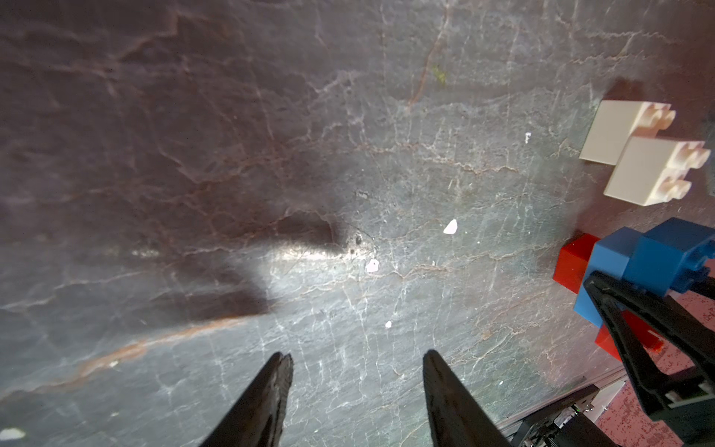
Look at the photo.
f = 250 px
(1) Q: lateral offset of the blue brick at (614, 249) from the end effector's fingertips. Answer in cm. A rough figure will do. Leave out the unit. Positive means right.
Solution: +17
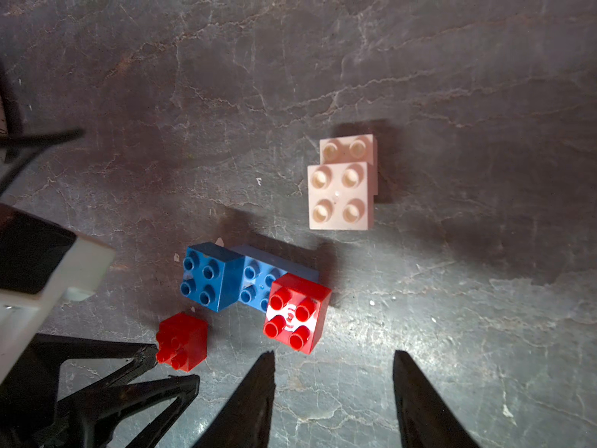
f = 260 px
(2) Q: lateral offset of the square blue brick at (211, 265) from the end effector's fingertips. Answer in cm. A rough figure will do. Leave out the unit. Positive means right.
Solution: -8
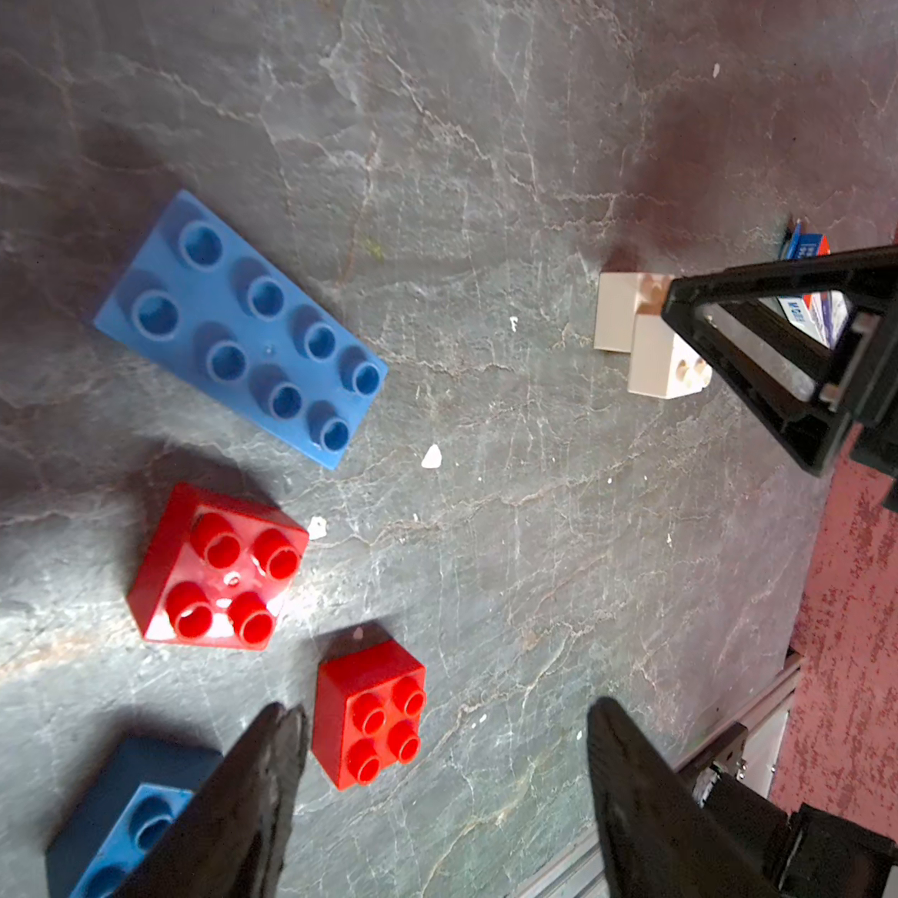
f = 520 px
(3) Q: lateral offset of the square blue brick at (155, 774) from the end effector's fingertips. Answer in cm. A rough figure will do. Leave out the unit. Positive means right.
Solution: -7
